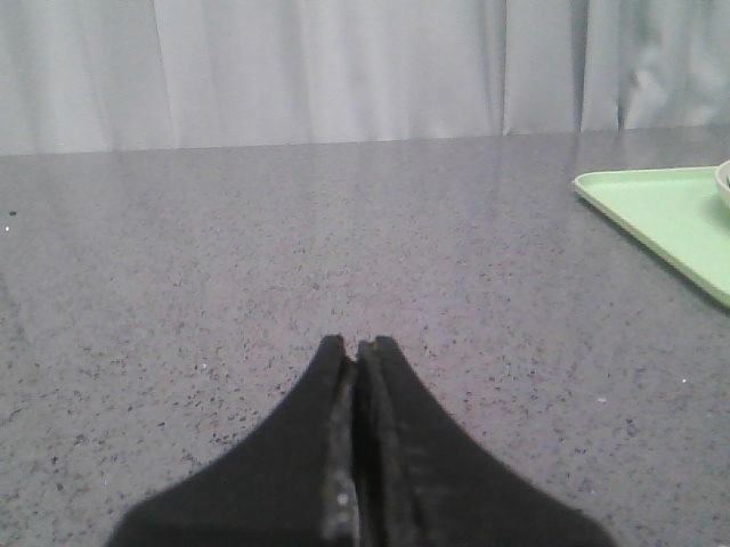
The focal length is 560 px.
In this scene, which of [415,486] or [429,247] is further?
[429,247]

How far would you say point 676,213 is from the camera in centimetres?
46.0

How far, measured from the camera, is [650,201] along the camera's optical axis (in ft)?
1.614

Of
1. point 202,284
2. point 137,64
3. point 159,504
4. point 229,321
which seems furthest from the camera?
point 137,64

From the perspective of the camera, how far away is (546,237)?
429mm

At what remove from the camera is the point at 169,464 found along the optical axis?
227mm

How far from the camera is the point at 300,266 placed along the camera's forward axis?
0.398 metres

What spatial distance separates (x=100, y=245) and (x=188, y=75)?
0.348 meters

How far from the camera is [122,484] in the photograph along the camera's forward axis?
8.60 inches

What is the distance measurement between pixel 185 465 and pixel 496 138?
62.5cm

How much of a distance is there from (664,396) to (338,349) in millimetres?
206

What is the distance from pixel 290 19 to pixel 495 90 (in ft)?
0.926

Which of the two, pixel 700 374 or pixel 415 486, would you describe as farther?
pixel 700 374

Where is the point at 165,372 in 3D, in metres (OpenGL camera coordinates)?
(-0.101, -0.063, -0.285)

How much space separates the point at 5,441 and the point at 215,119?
1.844 ft

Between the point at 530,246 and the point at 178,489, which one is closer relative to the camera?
the point at 178,489

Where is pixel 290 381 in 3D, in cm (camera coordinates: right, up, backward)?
(-3.8, -6.7, -28.3)

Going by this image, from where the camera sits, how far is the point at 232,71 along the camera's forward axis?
0.719 m

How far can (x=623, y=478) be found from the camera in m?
0.212

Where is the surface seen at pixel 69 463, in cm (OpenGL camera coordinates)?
(-12.1, -8.8, -23.0)

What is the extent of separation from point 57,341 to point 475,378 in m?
0.230

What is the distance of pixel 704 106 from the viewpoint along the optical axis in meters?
0.774

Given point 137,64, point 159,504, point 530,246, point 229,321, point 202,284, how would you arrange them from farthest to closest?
point 137,64
point 530,246
point 202,284
point 229,321
point 159,504
